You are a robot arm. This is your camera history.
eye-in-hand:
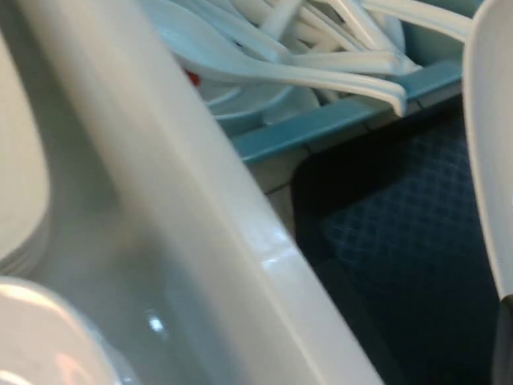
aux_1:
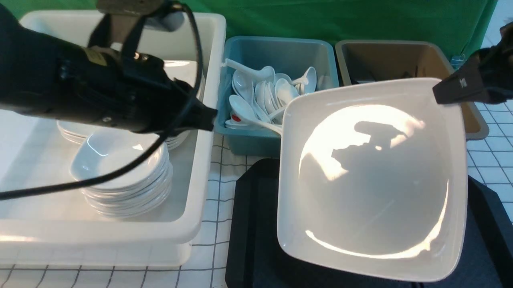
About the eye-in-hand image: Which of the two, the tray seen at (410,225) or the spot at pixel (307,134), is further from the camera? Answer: the tray seen at (410,225)
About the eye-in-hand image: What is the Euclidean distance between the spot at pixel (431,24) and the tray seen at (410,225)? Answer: approx. 0.126 m
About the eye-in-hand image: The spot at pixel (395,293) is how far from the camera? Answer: approx. 0.358 m
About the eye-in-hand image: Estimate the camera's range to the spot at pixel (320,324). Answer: approx. 0.207 m
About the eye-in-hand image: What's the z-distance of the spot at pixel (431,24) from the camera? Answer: approx. 0.333 m
